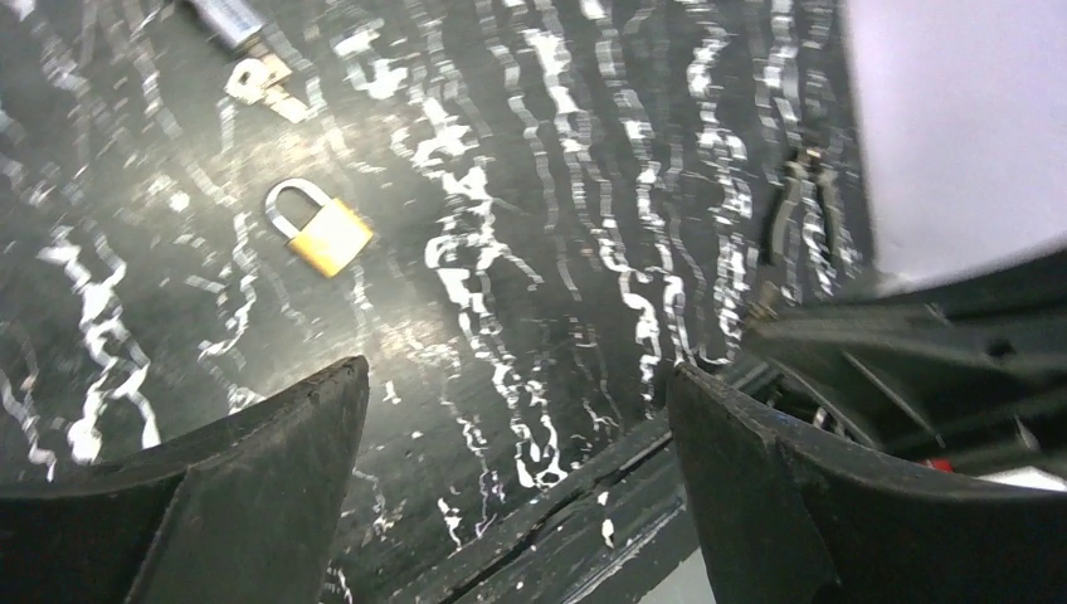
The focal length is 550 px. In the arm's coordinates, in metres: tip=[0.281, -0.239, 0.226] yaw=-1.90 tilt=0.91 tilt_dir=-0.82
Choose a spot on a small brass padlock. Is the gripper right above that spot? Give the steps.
Small brass padlock: at (335, 235)
Spot straight below the gripper: (335, 304)
Error right in the image ≈ -0.001 m
Error up in the image ≈ 0.041 m
Image right, in the arm's axes = (cos(yaw), sin(yaw)) = (cos(-1.90), sin(-1.90)) = (-0.323, -0.946)
Image up, in the arm's axes = (-sin(yaw), cos(yaw)) = (0.946, -0.323)
Move = error right × image right + error up × image up = -0.001 × (-0.323, -0.946) + 0.041 × (0.946, -0.323) = (0.039, -0.012) m
Goal = tip + move = (0.281, -0.239) + (0.039, -0.012) = (0.320, -0.251) m
Length of the move = √(0.039² + (-0.012)²) = 0.041 m
Lined up (within 0.02 m)? 0.041 ≥ 0.02, so no
